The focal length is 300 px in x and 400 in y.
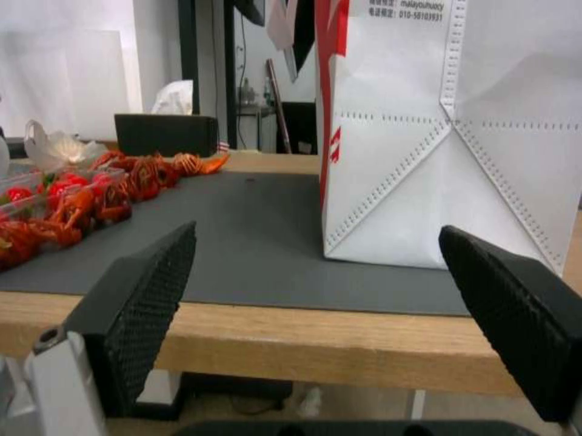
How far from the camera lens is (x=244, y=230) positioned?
325 mm

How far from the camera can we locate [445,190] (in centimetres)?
23.9

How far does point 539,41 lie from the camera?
0.673ft

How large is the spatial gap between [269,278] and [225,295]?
39mm

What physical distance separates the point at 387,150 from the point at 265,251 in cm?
12.9

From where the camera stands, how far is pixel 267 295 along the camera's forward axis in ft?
0.706

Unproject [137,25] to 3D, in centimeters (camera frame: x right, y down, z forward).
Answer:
(-41.2, -39.0, 78.3)

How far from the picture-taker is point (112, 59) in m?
0.757

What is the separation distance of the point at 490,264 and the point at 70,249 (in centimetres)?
32.4

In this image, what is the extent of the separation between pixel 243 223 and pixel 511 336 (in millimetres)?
285

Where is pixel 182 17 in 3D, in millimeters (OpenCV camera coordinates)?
(-331, -465, 899)

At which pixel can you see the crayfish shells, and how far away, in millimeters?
[116,184], 362 millimeters

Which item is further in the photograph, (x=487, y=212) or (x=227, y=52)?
(x=227, y=52)

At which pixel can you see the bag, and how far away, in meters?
(449, 138), 0.232 meters

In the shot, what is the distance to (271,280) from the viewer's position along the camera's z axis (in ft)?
0.761

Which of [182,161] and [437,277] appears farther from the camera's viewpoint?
[182,161]

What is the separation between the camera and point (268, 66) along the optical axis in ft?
8.582

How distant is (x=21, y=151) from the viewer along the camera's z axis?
2.235ft

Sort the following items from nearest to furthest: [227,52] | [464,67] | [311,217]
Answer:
1. [464,67]
2. [311,217]
3. [227,52]
